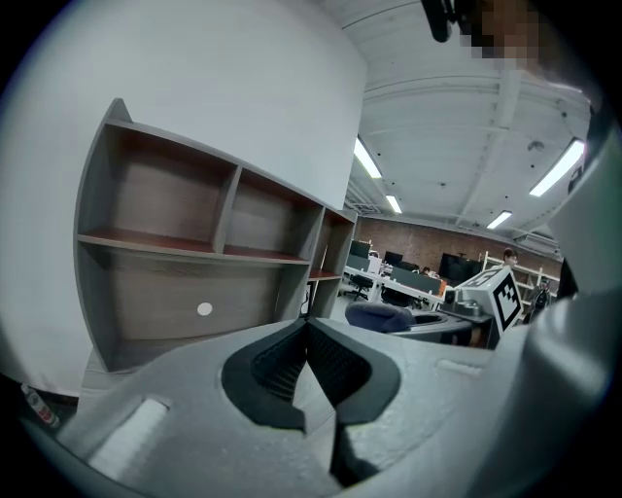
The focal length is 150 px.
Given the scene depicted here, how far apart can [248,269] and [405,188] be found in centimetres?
417.0

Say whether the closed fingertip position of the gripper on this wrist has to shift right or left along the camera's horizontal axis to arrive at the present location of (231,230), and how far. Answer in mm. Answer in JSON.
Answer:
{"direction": "left", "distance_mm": 257}

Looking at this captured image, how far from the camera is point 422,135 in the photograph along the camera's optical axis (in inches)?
61.02

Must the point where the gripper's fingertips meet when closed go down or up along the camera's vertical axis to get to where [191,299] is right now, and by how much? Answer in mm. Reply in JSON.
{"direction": "down", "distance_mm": 110}

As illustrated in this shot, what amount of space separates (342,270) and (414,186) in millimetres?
3707

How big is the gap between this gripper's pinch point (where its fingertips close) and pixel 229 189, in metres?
0.32

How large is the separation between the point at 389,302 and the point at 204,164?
310.2cm

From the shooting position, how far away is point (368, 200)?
447.9cm

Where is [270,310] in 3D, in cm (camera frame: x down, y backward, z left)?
(28.7, -61.7, 17.5)

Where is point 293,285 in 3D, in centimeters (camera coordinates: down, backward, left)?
(15.2, -56.8, 6.6)

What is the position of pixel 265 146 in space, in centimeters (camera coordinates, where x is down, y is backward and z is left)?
(-35.5, -44.6, 15.4)

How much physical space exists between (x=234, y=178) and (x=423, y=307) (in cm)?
505.7

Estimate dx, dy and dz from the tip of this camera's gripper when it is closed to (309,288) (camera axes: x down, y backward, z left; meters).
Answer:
(0.166, -0.651, 0.009)

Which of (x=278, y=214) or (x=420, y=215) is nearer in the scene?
(x=278, y=214)

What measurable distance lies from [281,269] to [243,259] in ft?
0.91

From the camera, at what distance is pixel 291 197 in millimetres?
503

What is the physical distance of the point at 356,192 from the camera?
4152 mm

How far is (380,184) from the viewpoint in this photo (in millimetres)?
3430

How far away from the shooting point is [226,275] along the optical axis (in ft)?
1.47

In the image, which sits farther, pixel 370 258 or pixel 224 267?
pixel 370 258

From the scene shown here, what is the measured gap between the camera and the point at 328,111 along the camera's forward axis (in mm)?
613

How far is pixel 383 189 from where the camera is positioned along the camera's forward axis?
11.762 ft

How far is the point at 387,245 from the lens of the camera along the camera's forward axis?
4972 mm

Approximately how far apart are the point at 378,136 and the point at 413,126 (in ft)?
1.94

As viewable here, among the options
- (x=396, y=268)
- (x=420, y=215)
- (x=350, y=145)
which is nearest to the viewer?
(x=350, y=145)

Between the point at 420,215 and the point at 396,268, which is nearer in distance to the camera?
the point at 396,268

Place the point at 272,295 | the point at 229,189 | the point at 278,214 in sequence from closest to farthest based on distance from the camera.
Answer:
1. the point at 229,189
2. the point at 278,214
3. the point at 272,295
